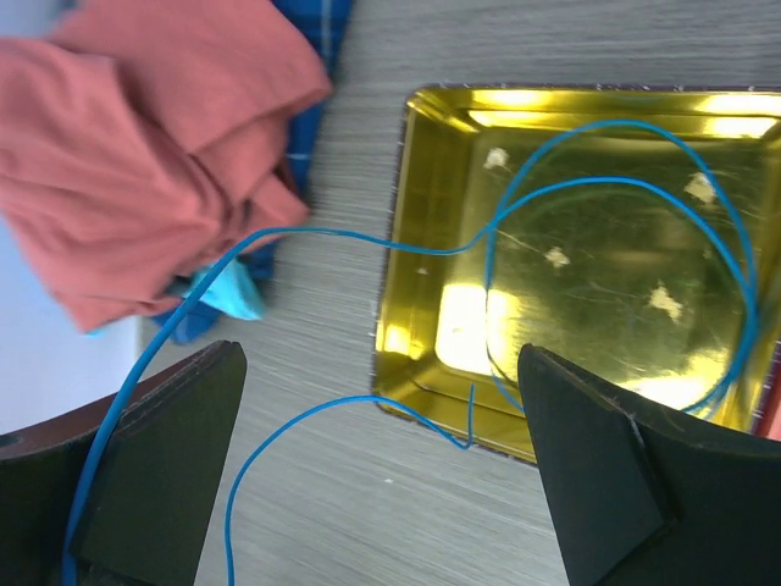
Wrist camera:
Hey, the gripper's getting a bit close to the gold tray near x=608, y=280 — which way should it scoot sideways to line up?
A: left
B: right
B
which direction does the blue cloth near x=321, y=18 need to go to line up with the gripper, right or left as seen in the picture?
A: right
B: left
A
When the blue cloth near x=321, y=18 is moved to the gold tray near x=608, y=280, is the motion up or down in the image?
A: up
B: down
B
